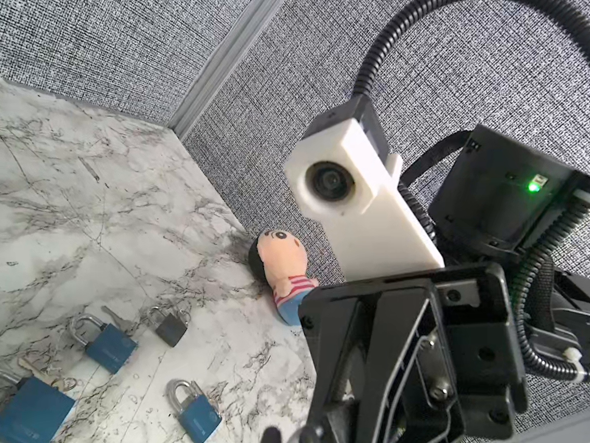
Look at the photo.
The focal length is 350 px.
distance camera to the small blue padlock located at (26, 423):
10 inches
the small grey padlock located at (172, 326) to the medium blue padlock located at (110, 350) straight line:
3 inches
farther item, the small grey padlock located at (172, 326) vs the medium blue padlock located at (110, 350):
the small grey padlock
